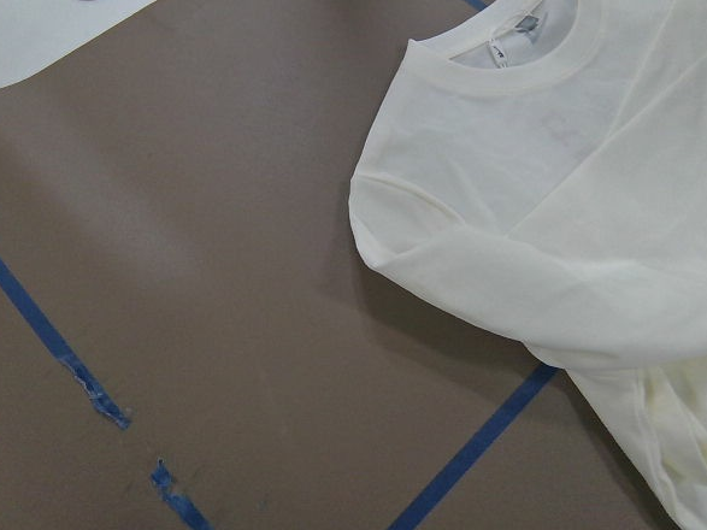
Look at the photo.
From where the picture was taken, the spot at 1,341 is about 33.3 cm away.
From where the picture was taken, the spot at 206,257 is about 35.8 cm away.
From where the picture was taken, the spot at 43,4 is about 58.9 cm away.
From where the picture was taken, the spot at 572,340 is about 33.5 cm away.
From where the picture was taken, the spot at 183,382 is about 32.5 cm away.
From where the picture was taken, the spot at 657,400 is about 32.3 cm away.
